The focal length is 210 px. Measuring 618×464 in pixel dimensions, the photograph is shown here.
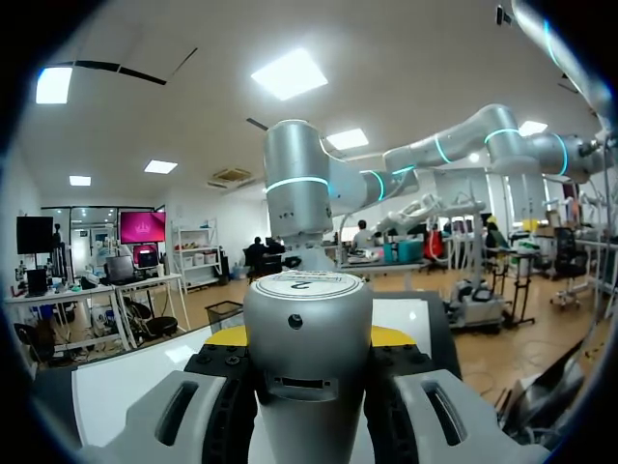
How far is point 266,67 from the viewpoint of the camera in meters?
1.335

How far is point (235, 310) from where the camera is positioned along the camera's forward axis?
0.427 metres

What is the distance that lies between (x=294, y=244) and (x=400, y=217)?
5.052 ft

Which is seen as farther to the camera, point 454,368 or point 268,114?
point 268,114

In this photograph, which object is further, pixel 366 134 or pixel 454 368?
pixel 366 134

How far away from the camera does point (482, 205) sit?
1.427 m

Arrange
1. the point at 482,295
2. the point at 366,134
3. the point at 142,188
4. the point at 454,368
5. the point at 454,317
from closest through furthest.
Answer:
the point at 454,368
the point at 482,295
the point at 454,317
the point at 366,134
the point at 142,188

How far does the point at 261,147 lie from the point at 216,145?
77.3 centimetres

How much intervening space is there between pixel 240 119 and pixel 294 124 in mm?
2545

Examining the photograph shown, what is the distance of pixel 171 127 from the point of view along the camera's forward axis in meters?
1.908

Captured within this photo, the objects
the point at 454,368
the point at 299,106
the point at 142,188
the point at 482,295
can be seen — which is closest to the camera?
the point at 454,368

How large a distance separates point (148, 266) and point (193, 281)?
2863 millimetres

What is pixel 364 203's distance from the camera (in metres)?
0.394

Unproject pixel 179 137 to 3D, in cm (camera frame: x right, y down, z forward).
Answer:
(-195.3, -147.6, 221.6)

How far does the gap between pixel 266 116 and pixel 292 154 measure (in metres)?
2.534

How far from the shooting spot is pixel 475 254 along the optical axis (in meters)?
1.648

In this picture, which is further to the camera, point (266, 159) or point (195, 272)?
point (195, 272)

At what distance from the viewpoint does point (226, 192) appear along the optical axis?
204.61 inches

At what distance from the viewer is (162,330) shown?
1.160m

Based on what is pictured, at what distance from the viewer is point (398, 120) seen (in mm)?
2504

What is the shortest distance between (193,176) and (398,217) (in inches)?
163.47

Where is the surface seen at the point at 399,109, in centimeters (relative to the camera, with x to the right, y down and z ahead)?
(116.9, -178.1, 221.6)

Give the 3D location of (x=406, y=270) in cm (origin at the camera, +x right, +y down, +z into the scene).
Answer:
(72.0, 23.9, 147.8)
